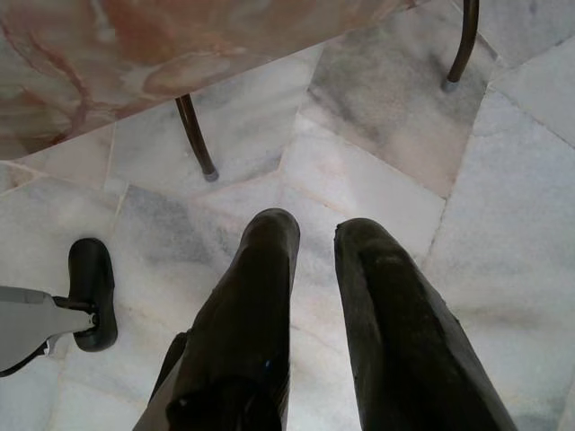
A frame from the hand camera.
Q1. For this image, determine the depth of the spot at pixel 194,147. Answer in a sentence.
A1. It's 0.548 m away.

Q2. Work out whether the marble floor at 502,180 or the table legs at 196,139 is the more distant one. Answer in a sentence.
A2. I think the marble floor.

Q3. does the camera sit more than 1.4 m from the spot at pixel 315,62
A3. no

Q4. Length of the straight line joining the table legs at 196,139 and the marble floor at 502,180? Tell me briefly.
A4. About 0.555 m, straight-line.

